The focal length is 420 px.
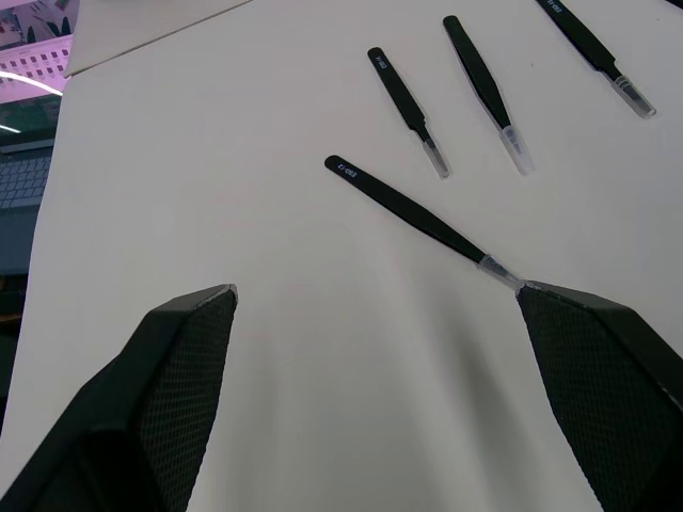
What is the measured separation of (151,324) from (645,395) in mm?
78

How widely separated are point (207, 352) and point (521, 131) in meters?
0.17

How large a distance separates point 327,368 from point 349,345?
1.2 centimetres

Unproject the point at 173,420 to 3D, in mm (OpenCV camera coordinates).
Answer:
(-26, 26, 66)

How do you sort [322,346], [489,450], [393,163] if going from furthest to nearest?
[393,163] > [322,346] > [489,450]

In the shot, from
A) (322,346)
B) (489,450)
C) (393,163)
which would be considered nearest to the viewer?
(489,450)

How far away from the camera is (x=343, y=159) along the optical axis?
0.21 metres

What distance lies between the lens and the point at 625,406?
64 mm

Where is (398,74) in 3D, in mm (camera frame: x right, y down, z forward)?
(32, -99, 231)

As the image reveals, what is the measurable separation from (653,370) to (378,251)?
0.12 m

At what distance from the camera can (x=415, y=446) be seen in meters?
0.14

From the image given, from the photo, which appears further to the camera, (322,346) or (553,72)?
(553,72)

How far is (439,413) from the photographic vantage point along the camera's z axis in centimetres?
14.1

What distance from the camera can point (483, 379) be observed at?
5.63 inches

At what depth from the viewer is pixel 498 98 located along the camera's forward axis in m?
0.20

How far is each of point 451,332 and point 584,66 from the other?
0.489 ft

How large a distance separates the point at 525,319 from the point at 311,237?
11.2 cm

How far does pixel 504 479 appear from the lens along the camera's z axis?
125 mm

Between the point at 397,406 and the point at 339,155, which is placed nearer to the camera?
the point at 397,406

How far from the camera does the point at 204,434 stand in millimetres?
80

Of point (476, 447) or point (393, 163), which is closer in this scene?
point (476, 447)

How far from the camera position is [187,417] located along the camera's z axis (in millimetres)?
71

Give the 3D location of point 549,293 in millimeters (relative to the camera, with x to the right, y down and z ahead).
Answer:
(44, 8, 88)
